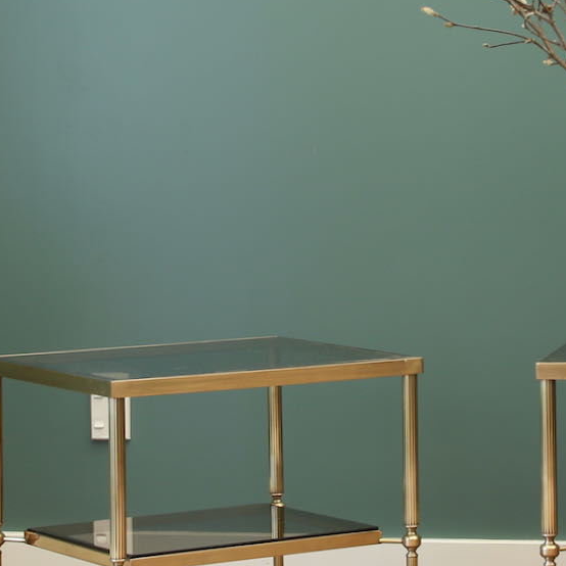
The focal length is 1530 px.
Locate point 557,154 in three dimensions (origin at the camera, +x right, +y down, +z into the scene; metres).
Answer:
(0.54, -0.25, 2.99)

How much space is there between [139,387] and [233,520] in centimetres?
43

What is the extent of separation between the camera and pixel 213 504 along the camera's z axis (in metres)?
3.17

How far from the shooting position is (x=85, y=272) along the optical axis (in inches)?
127

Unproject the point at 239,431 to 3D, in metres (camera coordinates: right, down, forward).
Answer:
(-0.09, 0.30, 3.17)

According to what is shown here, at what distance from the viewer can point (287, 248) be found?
313 centimetres

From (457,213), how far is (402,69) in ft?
1.01

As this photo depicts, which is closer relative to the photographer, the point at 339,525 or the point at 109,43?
the point at 339,525

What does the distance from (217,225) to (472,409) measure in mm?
641

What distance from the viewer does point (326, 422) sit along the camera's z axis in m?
3.12

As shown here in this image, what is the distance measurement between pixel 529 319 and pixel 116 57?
1.00 meters

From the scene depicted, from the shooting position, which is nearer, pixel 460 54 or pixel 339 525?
pixel 339 525

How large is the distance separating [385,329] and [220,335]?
343mm

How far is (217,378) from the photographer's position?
7.71 feet

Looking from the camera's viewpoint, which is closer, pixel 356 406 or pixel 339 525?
pixel 339 525

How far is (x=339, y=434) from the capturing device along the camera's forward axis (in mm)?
3115

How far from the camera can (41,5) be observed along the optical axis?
10.5 ft

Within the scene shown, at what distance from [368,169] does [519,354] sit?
48 centimetres

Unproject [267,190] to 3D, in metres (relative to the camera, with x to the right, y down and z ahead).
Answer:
(-0.03, -0.19, 3.12)

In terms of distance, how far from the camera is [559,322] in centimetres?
301

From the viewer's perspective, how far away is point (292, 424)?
314 centimetres
